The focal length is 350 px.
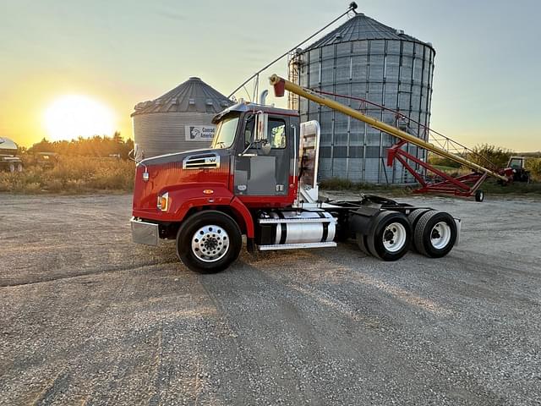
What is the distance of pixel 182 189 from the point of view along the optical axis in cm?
595

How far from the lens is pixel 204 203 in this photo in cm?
580

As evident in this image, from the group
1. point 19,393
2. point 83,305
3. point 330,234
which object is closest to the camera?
point 19,393

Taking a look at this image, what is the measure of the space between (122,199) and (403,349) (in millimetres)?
15430

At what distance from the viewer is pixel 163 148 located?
2288cm

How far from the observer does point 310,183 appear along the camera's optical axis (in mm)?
7324

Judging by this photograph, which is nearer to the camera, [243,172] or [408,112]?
[243,172]

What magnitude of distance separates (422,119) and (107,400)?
90.2 ft

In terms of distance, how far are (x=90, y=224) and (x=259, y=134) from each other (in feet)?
21.7

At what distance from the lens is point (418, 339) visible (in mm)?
3787

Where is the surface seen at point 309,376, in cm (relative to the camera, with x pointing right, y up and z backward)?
(35, -153, -310)

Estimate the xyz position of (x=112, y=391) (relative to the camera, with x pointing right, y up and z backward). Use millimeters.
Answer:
(-1270, -1508, -2826)

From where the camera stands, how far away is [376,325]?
409cm

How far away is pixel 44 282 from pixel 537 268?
836cm

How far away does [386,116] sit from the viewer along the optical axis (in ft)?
80.2

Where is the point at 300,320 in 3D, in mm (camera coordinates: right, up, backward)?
(356, -1390, -4188)

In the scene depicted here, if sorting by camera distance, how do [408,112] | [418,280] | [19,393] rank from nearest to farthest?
[19,393]
[418,280]
[408,112]

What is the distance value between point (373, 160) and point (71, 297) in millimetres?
22822

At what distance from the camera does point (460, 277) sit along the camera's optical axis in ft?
19.4

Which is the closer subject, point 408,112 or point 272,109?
point 272,109

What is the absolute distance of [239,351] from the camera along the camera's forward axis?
11.4ft

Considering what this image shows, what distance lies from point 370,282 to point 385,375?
98.5 inches

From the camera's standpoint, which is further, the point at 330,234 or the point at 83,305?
the point at 330,234
